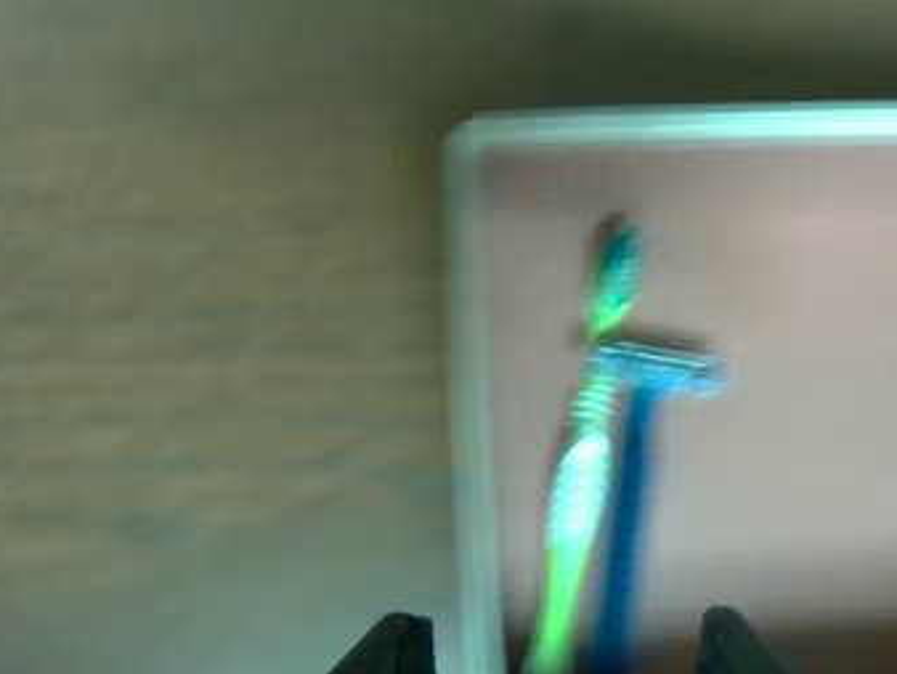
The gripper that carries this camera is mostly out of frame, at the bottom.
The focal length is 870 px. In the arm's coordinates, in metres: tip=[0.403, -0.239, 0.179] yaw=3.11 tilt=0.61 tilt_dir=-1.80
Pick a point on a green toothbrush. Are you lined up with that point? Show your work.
Green toothbrush: pixel (569, 508)
Spot straight below the gripper: (460, 534)
Gap right in the image ≈ 0.034 m
Gap up in the image ≈ 0.008 m
Image right, in the arm's axes = (cos(yaw), sin(yaw)) = (cos(3.11), sin(3.11)) = (-1.000, 0.032)
Image up, in the arm's axes = (-sin(yaw), cos(yaw)) = (-0.032, -1.000)
Move = gap right × image right + gap up × image up = 0.034 × (-1.000, 0.032) + 0.008 × (-0.032, -1.000) = (-0.034, -0.007) m
Target = tip + move = (0.403, -0.239) + (-0.034, -0.007) = (0.369, -0.246) m
Length of the move = √((-0.034)² + (-0.007)²) = 0.035 m
Lined up (within 0.02 m)? 0.035 ≥ 0.02, so no
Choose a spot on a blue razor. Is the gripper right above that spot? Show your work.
Blue razor: pixel (614, 574)
Spot straight below the gripper: (460, 534)
Gap right in the image ≈ 0.049 m
Gap up in the image ≈ -0.012 m
Image right, in the arm's axes = (cos(yaw), sin(yaw)) = (cos(3.11), sin(3.11)) = (-1.000, 0.032)
Image up, in the arm's axes = (-sin(yaw), cos(yaw)) = (-0.032, -1.000)
Move = gap right × image right + gap up × image up = 0.049 × (-1.000, 0.032) + (-0.012) × (-0.032, -1.000) = (-0.049, 0.014) m
Target = tip + move = (0.403, -0.239) + (-0.049, 0.014) = (0.354, -0.225) m
Length of the move = √((-0.049)² + 0.014²) = 0.051 m
Lined up (within 0.02 m)? 0.051 ≥ 0.02, so no
